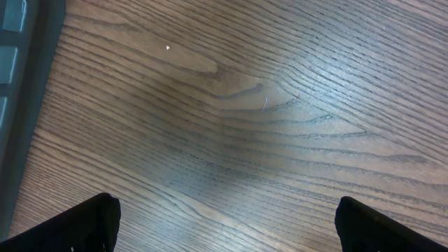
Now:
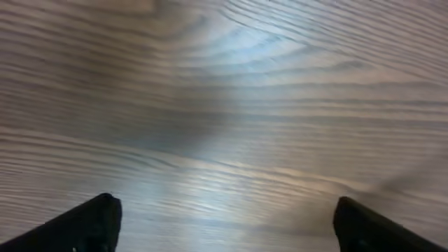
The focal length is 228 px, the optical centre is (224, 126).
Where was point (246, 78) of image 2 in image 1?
[291, 148]
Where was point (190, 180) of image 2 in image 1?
[213, 234]
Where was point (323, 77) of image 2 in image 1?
[376, 163]
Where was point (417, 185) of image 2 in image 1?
out of view
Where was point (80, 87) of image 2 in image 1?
[139, 125]
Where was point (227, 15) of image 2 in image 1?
[284, 87]
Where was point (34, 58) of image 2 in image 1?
[111, 95]
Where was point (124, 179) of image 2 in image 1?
[153, 215]
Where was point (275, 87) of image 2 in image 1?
[320, 163]
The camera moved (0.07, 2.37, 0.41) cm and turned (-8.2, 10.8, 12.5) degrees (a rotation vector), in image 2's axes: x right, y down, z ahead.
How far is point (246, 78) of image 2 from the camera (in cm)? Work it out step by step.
Match in image 1: (291, 148)
Lens distortion: small
Without the rotation = (291, 148) rotated by (8.2, -10.8, -12.5) degrees = (246, 105)
Shift in y = 105 − 78 = 27 px
Pixels from centre = 105 − 126 = -21 px
Depth = (focal length × move down − pixels from centre × move ahead) / shift = (228 × 2.37 − (-21) × 0.41) / 27 = (540.36 − (-8.61)) / 27 = 548.97 / 27 = 20.3 cm
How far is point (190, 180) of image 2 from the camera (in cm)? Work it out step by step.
Match in image 1: (213, 234)
Lens distortion: small
Without the rotation = (213, 234) rotated by (8.2, -10.8, -12.5) degrees = (191, 202)
Shift in y = 202 − 180 = 22 px
Pixels from centre = 202 − 126 = 76 px
Depth = (focal length × move down − pixels from centre × move ahead) / shift = (228 × 2.37 − 76 × 0.41) / 22 = (540.36 − 31.16) / 22 = 509.2 / 22 = 23.1 cm
